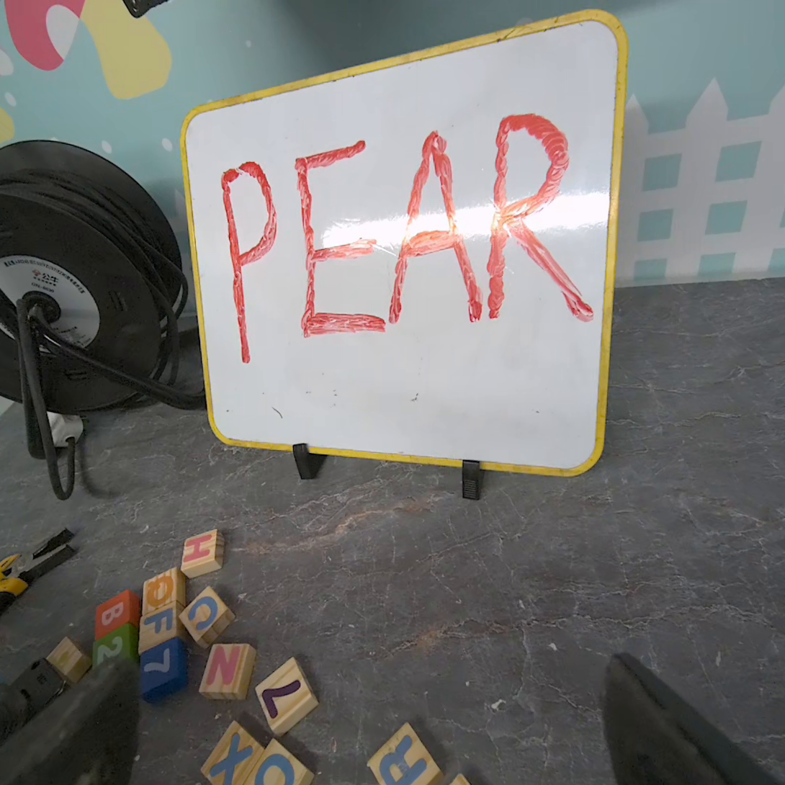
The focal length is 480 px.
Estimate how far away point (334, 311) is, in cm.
40.2
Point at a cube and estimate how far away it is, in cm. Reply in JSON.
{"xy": [289, 700], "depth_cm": 30.7}
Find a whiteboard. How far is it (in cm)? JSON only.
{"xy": [447, 370], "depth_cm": 37.6}
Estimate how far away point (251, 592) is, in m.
0.39
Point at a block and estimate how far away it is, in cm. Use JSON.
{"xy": [404, 766], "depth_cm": 26.7}
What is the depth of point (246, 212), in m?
0.41
